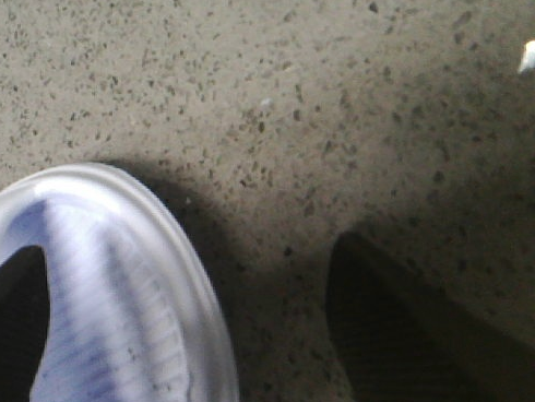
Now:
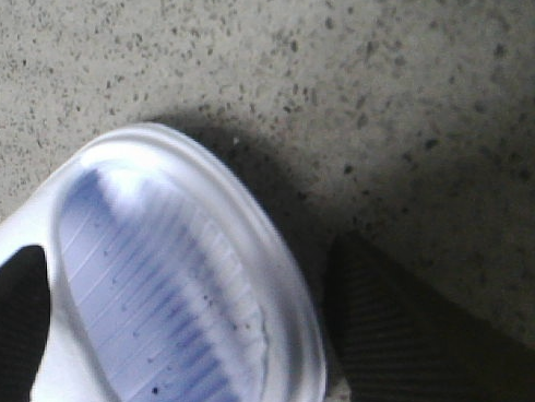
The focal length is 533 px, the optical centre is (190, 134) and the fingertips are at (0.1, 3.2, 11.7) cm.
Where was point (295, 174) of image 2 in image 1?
[238, 245]
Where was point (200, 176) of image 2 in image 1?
[155, 231]
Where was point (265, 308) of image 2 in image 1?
[194, 373]
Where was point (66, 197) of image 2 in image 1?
[11, 220]
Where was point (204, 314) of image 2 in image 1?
[125, 367]
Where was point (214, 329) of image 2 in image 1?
[132, 384]
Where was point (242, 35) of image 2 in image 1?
[215, 105]
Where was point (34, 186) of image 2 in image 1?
out of view
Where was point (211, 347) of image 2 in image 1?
out of view
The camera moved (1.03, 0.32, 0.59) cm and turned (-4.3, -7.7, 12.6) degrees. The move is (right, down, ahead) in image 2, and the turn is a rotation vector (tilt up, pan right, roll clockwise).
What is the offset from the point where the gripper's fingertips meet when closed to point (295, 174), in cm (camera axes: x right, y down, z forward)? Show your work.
Same point in image 1: (238, 245)
Lens distortion: small
Without the rotation = (238, 245) rotated by (4.3, 7.7, -12.6) degrees = (329, 185)
Parallax in x = 329 − 295 = 34 px
Pixels from centre = 329 − 190 = 139 px
Depth = (focal length × move right − pixels from centre × move ahead) / parallax = (533 × 1.03 − 139 × 0.59) / 34 = (548.99 − 82.01) / 34 = 466.98 / 34 = 13.7 cm
Right of the camera = (x − centre x) × depth / focal length = (295 − 190) × 13.7 / 533 = 2.7 cm
Down from the camera = (y − centre y) × depth / focal length = (174 − 134) × 13.7 / 533 = 1.0 cm
From the fingertips = (right, down, depth) − fingertips = (2.7, 1.0, 13.7) − (0.1, 3.2, 11.7) = (2.6, -2.2, 2.0) cm
Between the fingers? no
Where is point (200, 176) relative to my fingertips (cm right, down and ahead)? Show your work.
Same point in image 1: (155, 231)
Lens distortion: small
Without the rotation = (155, 231) rotated by (4.3, 7.7, -12.6) degrees = (244, 188)
Parallax in x = 244 − 200 = 44 px
Pixels from centre = 244 − 190 = 54 px
Depth = (focal length × move right − pixels from centre × move ahead) / parallax = (533 × 1.03 − 54 × 0.59) / 44 = (548.99 − 31.86) / 44 = 517.13 / 44 = 11.8 cm
Right of the camera = (x − centre x) × depth / focal length = (200 − 190) × 11.8 / 533 = 0.2 cm
Down from the camera = (y − centre y) × depth / focal length = (176 − 134) × 11.8 / 533 = 0.9 cm
From the fingertips = (right, down, depth) − fingertips = (0.2, 0.9, 11.8) − (0.1, 3.2, 11.7) = (0.1, -2.3, 0.1) cm
Between the fingers? no
